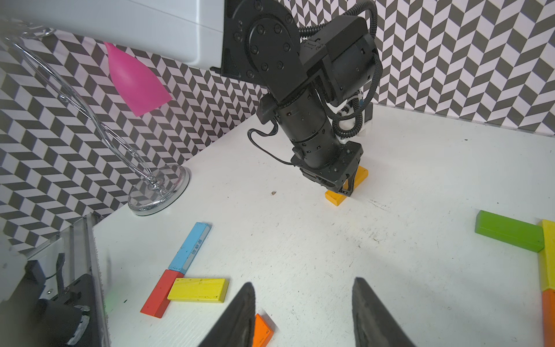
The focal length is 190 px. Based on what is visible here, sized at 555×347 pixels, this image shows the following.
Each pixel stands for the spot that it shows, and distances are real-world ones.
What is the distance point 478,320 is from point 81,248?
0.674m

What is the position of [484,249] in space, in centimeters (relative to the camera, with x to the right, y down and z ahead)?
(25.2, 8.4, 24.8)

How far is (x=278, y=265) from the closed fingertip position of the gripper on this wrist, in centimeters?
21.1

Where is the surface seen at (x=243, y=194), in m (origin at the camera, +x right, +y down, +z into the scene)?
(-0.093, 0.030, 0.410)

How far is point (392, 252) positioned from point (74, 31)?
0.364m

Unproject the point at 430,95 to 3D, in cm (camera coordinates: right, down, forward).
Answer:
(31.6, -17.3, 43.1)

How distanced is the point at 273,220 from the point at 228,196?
12.6 cm

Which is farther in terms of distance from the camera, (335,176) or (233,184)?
(233,184)

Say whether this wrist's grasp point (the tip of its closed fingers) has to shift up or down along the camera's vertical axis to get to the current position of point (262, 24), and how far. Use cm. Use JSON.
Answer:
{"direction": "up", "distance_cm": 17.0}

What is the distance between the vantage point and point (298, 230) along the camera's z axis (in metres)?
0.324

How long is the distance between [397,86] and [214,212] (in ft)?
1.630

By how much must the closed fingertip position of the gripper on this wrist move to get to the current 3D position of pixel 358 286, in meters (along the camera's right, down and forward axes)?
(0.026, -0.007, -0.008)

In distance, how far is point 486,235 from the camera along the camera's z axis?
0.256 meters

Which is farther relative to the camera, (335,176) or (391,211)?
(391,211)

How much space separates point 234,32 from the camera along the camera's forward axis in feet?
0.522

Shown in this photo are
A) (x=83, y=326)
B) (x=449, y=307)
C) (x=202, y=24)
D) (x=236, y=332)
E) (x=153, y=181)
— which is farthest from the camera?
(x=153, y=181)

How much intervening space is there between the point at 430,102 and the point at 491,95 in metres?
0.097

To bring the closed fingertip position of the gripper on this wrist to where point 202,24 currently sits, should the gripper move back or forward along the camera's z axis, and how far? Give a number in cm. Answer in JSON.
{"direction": "forward", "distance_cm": 4.7}

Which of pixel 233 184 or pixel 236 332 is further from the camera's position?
pixel 233 184

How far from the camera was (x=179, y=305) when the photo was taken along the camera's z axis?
0.937ft

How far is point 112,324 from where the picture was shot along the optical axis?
289 mm

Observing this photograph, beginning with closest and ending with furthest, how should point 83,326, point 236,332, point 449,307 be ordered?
point 236,332 < point 449,307 < point 83,326

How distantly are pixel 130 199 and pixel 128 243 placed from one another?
116 mm

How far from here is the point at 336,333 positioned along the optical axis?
225 millimetres

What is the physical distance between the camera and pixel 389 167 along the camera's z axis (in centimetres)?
37.6

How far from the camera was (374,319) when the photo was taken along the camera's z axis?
67 millimetres

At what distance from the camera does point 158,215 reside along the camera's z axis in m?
0.426
